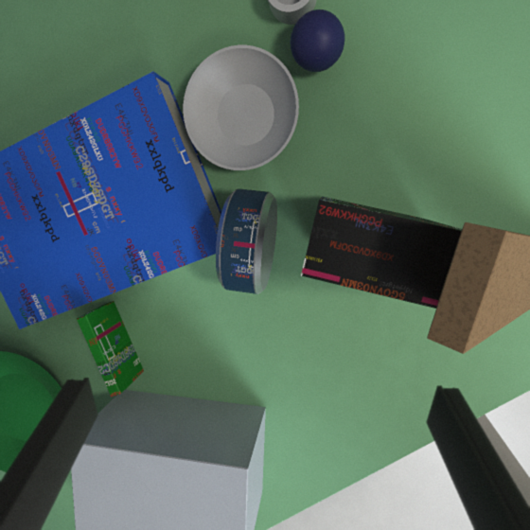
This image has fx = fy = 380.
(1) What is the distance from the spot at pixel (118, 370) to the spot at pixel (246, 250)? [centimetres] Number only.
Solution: 19.4
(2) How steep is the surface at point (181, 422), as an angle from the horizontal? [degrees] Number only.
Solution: 90
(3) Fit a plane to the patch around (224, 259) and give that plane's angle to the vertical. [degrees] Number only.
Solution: 77
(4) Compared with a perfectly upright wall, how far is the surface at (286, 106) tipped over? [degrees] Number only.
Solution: 44
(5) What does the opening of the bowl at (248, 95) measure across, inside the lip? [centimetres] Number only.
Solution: 9.3
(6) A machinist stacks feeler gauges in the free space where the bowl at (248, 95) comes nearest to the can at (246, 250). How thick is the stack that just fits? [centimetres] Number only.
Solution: 1.7
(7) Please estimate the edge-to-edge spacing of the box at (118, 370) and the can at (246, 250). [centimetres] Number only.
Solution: 13.5
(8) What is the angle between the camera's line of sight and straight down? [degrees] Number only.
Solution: 14
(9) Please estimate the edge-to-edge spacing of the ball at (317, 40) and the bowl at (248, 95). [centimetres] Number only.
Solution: 1.0
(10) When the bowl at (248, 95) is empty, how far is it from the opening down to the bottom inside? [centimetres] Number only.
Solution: 2.3
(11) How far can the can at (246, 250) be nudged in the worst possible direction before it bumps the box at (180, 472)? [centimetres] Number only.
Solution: 13.3
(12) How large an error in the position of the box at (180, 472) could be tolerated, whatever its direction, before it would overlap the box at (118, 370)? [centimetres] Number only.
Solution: 2.0
